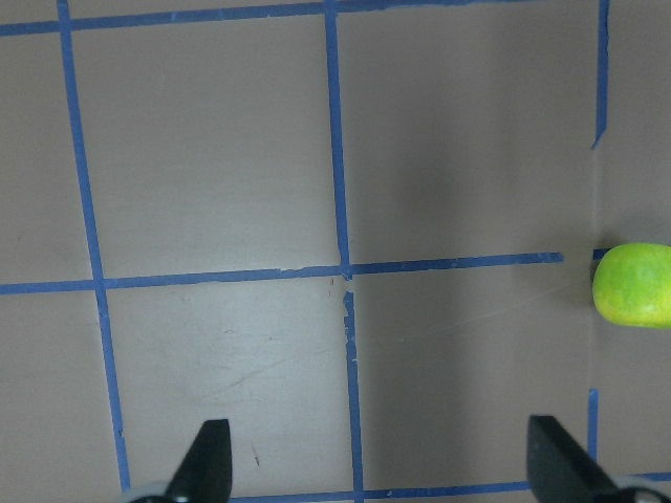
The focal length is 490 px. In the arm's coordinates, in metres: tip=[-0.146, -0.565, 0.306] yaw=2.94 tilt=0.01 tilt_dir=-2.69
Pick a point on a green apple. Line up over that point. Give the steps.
Green apple: pixel (632, 277)
Spot straight below the gripper: (352, 278)
Error right in the picture ≈ 0.234 m
Error up in the picture ≈ 0.004 m
Picture right, in the arm's axes = (cos(yaw), sin(yaw)) = (cos(2.94), sin(2.94)) = (-0.980, 0.200)
Picture up, in the arm's axes = (-sin(yaw), cos(yaw)) = (-0.200, -0.980)
Move = error right * picture right + error up * picture up = 0.234 * (-0.980, 0.200) + 0.004 * (-0.200, -0.980) = (-0.230, 0.043) m
New position = tip + move = (-0.146, -0.565) + (-0.230, 0.043) = (-0.376, -0.522) m
Distance to move = sqrt((-0.230)^2 + 0.043^2) = 0.234 m
Lined up already (within 0.02 m)? 0.234 >= 0.02, so no
